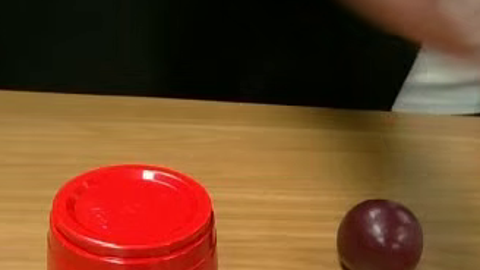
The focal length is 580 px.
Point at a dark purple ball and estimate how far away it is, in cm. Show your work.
Location: (379, 238)
Endpoints: (337, 241), (422, 241)
Size in the image = 422 − 337 = 85 px
Actual size ≈ 5.2 cm
Depth = focal length × actual size / size in the image = 580 × 5.2 / 85 = 35.5 cm
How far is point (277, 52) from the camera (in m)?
0.632
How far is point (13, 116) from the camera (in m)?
0.551
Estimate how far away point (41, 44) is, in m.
0.633
